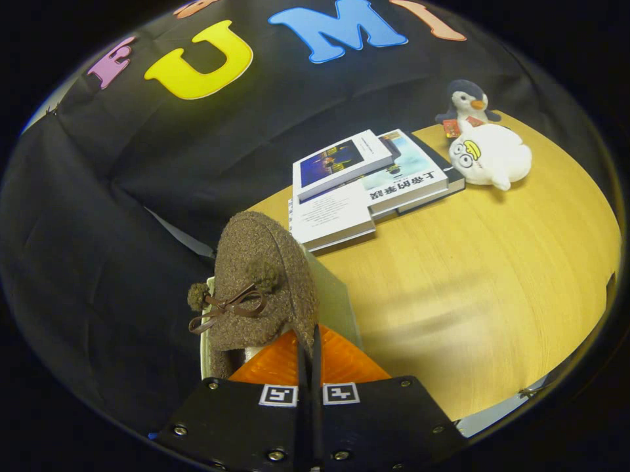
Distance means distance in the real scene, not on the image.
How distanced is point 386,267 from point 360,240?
84mm

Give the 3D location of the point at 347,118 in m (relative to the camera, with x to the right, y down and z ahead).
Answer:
(0.105, -0.430, 0.583)

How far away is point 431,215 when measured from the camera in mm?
371

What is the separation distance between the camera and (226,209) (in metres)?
0.831

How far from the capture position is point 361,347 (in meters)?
0.301

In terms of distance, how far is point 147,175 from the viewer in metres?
0.626

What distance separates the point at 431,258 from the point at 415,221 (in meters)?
0.093

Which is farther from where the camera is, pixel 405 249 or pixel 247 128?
pixel 247 128

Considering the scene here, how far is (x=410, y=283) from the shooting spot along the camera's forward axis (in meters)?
0.326

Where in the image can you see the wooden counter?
(474, 275)

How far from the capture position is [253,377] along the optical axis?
0.076 metres

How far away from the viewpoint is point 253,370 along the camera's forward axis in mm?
82

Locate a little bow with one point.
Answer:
[228,308]

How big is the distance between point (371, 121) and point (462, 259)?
1.834 feet

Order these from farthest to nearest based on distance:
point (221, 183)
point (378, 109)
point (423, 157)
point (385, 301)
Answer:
point (221, 183) → point (378, 109) → point (423, 157) → point (385, 301)

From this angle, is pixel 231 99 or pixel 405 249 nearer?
pixel 405 249

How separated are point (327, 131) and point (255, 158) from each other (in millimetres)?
259

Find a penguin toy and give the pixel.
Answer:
(466, 101)

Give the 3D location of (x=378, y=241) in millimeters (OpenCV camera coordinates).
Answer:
(121, 12, 399)

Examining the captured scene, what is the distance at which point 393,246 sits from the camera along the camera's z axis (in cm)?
38.0
